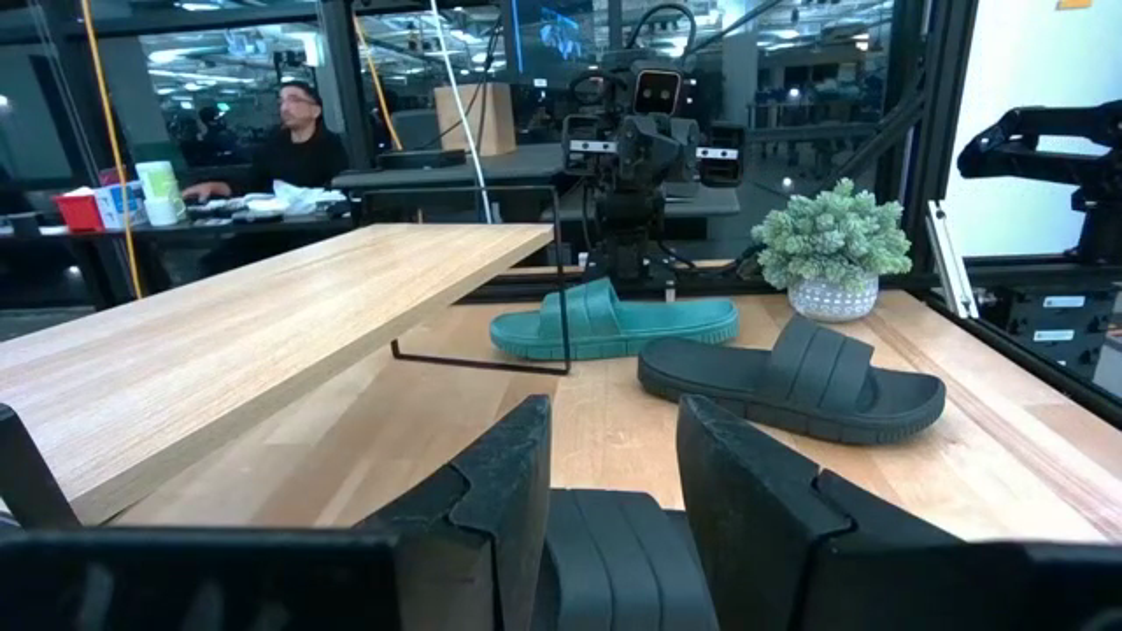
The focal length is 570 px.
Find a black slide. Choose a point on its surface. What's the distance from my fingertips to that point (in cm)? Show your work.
Where the fingertips would meet: pixel (618, 421), depth ≈ 11.0 cm
Black slide: pixel (803, 386), depth ≈ 41.7 cm
Forward = object depth - fingertip depth = 41.7 - 11.0 = 30.7 cm
Right of the fingertips ≈ 16.5 cm
Down from the fingertips ≈ 2.8 cm
Distance = √(forward² + right² + down²) = √(30.7² + 16.5² + 2.8²) = 35.0 cm
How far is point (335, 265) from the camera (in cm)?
41.6
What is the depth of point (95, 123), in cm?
330.0
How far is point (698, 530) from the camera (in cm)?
9.1
